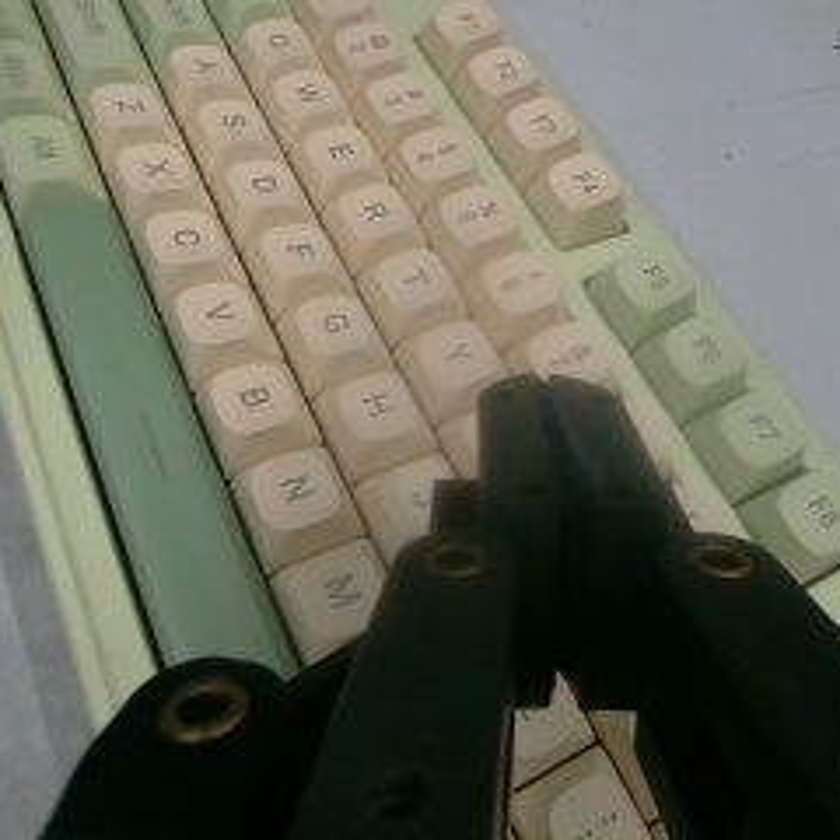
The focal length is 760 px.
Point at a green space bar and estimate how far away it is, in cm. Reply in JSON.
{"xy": [187, 551], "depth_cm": 11.8}
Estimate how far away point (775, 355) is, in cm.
21.1
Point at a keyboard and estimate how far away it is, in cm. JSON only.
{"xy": [299, 218], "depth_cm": 15.6}
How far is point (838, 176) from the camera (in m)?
0.262
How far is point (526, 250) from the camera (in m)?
0.164
